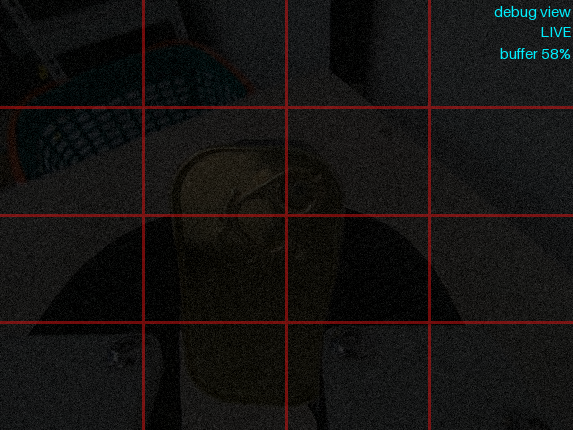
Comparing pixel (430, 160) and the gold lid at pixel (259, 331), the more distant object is pixel (430, 160).
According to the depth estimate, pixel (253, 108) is 50 centimetres from the camera.
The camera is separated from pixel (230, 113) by 50 centimetres.
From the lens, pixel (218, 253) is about 10 centimetres away.
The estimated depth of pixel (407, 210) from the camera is 37 centimetres.
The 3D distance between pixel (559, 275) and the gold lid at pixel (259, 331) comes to 31 centimetres.
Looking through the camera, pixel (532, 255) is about 32 centimetres away.
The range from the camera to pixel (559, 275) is 30 centimetres.
